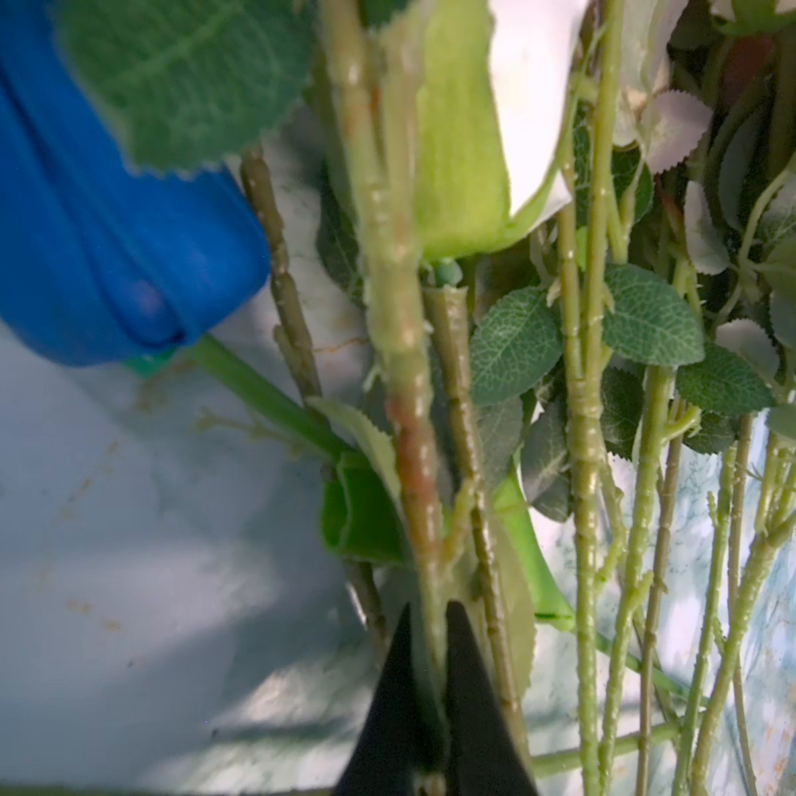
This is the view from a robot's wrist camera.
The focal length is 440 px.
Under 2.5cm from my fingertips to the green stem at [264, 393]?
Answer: no
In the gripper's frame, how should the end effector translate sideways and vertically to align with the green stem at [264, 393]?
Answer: left: 3.1cm, then up: 4.6cm
